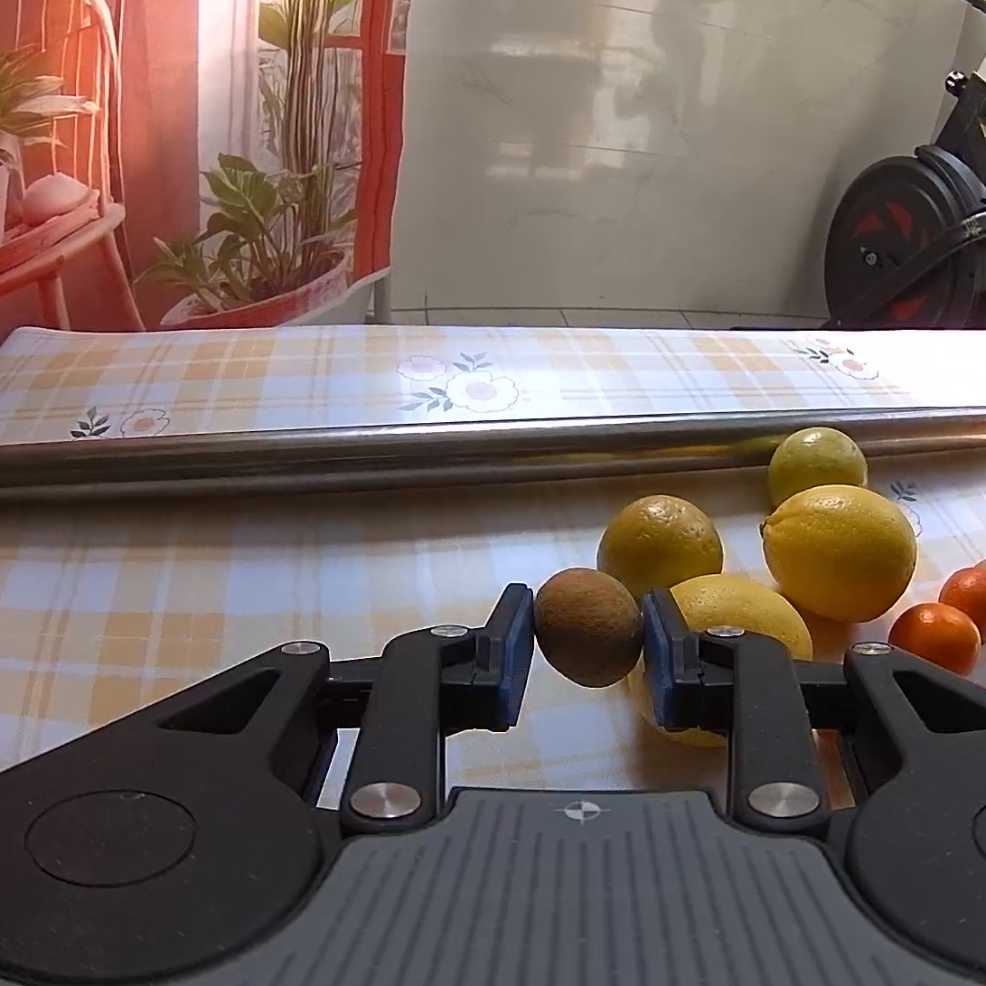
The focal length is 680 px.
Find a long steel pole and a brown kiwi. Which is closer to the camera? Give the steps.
Long steel pole: pixel (549, 447), depth: about 29.3 cm
Brown kiwi: pixel (588, 619), depth: about 13.7 cm
Depths: 13.7 < 29.3
Closer to the camera: brown kiwi
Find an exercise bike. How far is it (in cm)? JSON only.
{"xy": [924, 239], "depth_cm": 115.9}
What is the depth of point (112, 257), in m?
0.632
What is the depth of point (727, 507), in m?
0.312
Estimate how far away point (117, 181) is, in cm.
59.6
